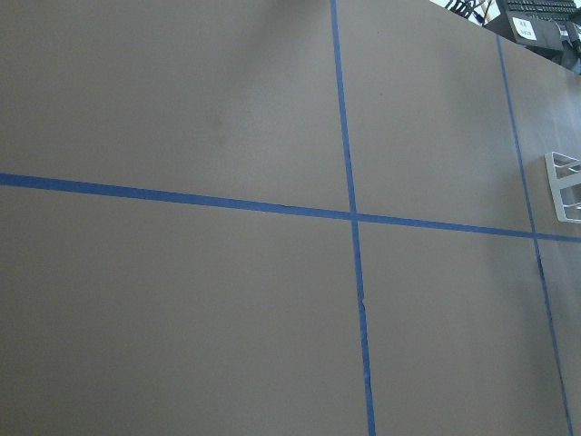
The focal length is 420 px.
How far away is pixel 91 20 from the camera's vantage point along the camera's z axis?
16.04 inches

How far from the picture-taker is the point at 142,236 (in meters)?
0.39

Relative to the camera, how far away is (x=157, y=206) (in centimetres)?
39.9

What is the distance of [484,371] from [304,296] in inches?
11.90

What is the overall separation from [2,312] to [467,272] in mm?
554

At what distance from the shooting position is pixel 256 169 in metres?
0.47

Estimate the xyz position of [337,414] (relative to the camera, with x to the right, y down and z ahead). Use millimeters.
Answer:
(49, 204, 445)

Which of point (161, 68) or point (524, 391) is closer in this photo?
point (161, 68)

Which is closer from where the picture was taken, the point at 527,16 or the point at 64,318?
the point at 64,318

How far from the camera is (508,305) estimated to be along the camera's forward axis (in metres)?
0.64

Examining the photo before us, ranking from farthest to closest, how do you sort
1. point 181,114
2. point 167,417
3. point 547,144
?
point 547,144
point 181,114
point 167,417

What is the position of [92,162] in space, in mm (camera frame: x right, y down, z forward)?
(-178, -52, 378)

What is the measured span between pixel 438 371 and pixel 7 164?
51.7 centimetres

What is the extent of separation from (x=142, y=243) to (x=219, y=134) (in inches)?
5.65

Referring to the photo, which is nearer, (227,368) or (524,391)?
(227,368)

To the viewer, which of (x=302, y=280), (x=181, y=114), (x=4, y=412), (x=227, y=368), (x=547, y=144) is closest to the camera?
(x=4, y=412)

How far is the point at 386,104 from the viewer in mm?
601

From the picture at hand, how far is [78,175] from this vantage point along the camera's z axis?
0.37 meters

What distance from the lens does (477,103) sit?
28.53 inches

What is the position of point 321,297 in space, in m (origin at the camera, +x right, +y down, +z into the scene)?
(0.034, 0.086, 0.469)

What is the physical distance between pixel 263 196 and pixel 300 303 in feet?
0.40

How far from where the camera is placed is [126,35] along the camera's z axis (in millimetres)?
422

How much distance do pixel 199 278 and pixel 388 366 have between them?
0.817ft
